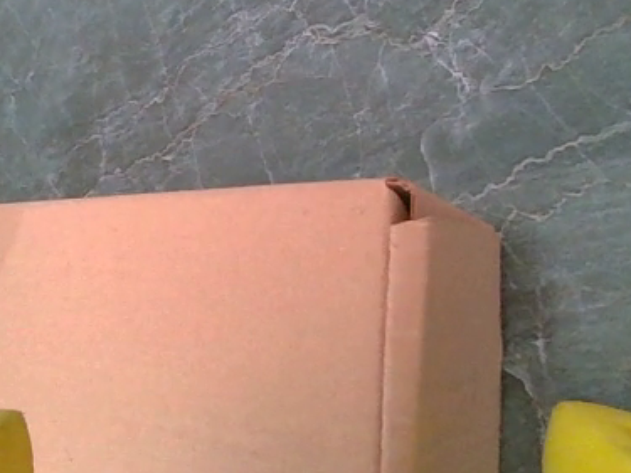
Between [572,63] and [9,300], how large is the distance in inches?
5.53

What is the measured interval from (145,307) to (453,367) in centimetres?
6.2

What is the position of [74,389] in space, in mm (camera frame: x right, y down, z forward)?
(-53, 33, 144)

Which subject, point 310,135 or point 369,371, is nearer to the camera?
point 369,371

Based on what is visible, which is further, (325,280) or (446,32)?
(446,32)

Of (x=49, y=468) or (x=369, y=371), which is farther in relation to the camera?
(x=49, y=468)

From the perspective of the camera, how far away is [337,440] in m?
0.107

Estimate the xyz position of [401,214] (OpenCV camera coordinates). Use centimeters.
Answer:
(1.4, -0.4, 10.7)

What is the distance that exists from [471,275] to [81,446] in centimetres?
8.9

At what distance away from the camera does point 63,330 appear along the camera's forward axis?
0.148 metres

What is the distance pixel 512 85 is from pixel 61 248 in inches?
4.24

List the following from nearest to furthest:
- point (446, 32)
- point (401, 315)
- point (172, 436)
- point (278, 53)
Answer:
point (401, 315) → point (172, 436) → point (446, 32) → point (278, 53)

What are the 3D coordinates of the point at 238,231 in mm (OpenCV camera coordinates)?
(-14, -1, 122)

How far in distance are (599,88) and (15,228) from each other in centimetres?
13.8

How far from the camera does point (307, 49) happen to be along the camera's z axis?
0.169 meters

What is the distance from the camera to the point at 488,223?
0.459ft

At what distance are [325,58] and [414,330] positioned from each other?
0.088 m

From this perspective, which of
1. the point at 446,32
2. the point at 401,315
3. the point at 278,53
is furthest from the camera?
the point at 278,53

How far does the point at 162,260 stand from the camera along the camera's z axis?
0.133 m

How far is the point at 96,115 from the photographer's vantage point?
0.213m

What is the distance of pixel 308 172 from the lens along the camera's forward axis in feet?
0.543

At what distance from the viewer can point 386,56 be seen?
0.157 m

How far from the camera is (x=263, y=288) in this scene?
117mm
